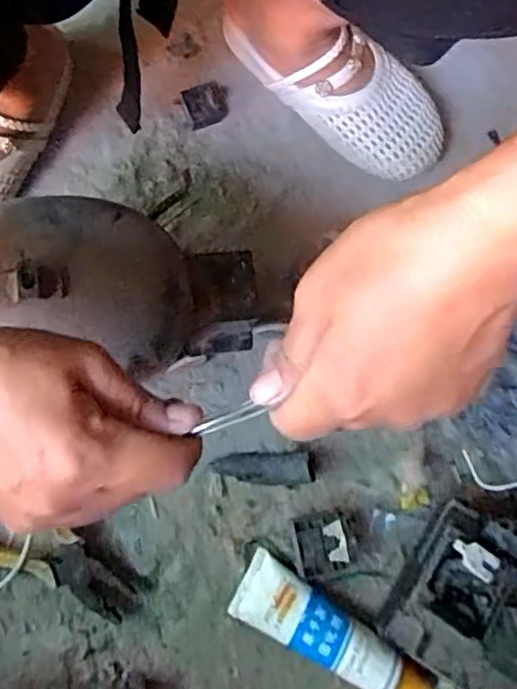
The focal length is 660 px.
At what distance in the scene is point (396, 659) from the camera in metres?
0.570

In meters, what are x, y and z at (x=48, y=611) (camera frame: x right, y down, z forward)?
(-0.172, 0.209, 0.570)

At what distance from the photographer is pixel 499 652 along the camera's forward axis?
1.791 feet

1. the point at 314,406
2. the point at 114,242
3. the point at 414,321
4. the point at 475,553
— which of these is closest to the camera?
the point at 414,321

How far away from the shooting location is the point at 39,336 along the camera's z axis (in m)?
0.299

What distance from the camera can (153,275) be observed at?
460 mm

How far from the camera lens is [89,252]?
43.4 centimetres

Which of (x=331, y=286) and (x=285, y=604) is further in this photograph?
(x=285, y=604)

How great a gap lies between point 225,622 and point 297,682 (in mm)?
68

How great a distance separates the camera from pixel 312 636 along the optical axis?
1.874 feet

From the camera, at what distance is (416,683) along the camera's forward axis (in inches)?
22.58

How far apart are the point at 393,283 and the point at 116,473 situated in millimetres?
135

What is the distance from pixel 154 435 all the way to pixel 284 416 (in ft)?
0.185

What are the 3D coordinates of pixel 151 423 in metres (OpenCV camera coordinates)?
(-0.048, 0.033, 0.300)

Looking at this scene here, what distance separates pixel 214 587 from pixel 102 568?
93mm

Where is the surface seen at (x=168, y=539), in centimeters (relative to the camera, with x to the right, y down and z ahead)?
(-7.9, 15.6, 59.0)

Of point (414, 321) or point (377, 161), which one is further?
point (377, 161)

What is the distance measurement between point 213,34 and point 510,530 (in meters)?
0.517

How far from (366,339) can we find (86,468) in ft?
0.401

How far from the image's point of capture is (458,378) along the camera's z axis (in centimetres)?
27.1

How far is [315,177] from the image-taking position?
64.1 centimetres

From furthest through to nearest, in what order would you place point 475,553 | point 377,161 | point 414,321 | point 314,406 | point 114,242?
point 377,161 → point 475,553 → point 114,242 → point 314,406 → point 414,321

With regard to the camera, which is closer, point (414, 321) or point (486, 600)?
point (414, 321)
